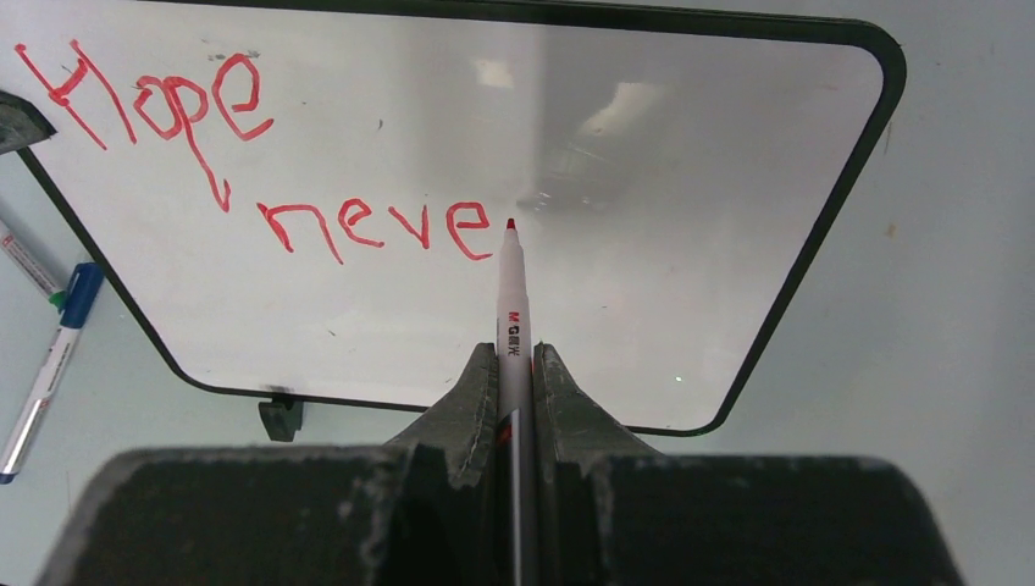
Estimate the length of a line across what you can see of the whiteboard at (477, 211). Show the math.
Real size ≈ 30.2 cm
Edge pixels: (46, 188), (825, 230)
Apparent size = √((825 - 46)² + (230 - 188)²) = 780 px
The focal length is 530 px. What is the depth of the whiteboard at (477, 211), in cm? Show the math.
Distance = focal length × real size / apparent size = 530 × 30.2 / 780 = 20.5 cm
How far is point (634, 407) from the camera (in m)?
0.28
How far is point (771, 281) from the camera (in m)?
0.21
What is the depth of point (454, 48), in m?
0.16
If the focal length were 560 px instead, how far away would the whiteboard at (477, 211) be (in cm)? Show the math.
Distance = focal length × real size / apparent size = 560 × 30.2 / 780 = 21.7 cm
